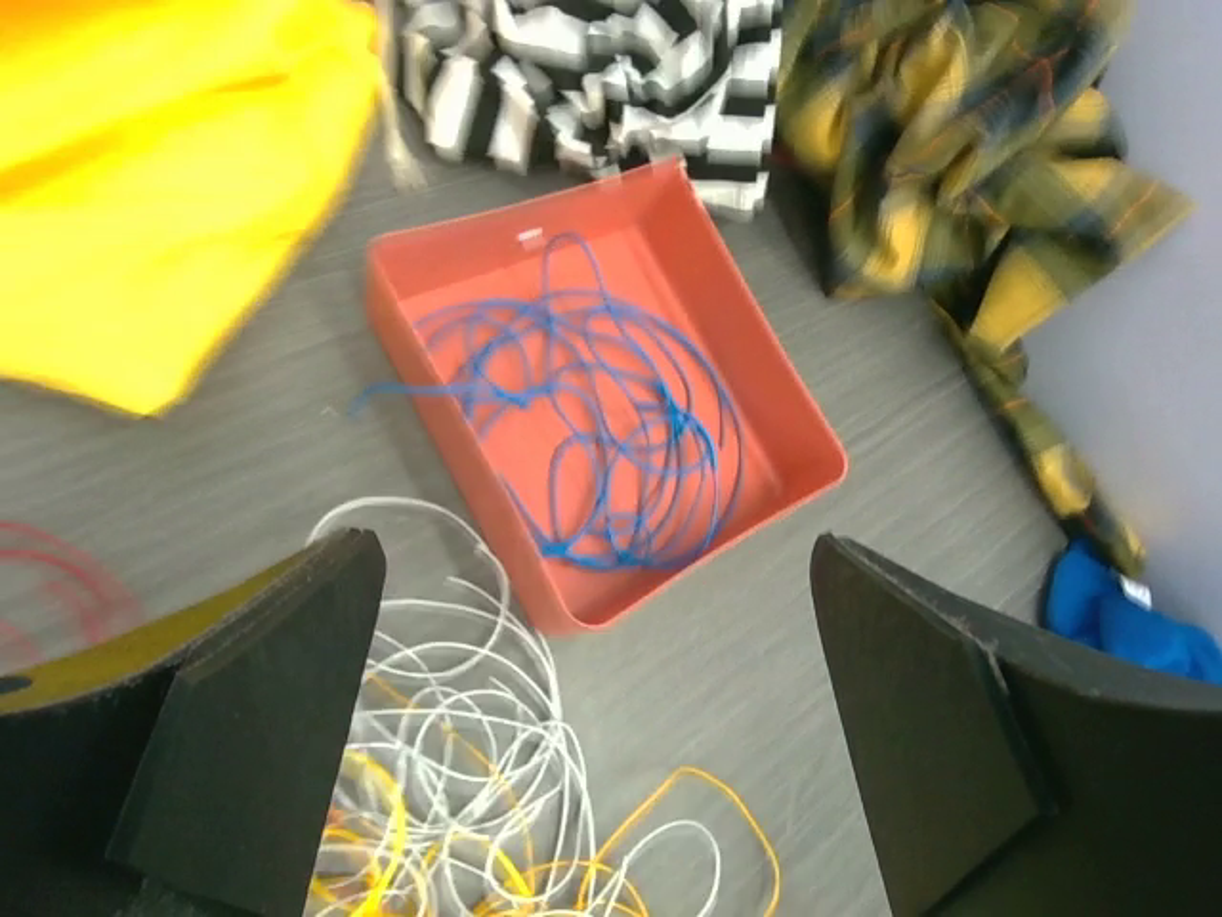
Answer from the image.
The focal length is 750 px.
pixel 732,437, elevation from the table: 0.0 cm
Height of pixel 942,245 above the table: 5.5 cm
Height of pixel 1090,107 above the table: 15.7 cm
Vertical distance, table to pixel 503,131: 3.1 cm
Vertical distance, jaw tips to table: 22.7 cm
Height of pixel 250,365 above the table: 0.0 cm
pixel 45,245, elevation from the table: 4.9 cm
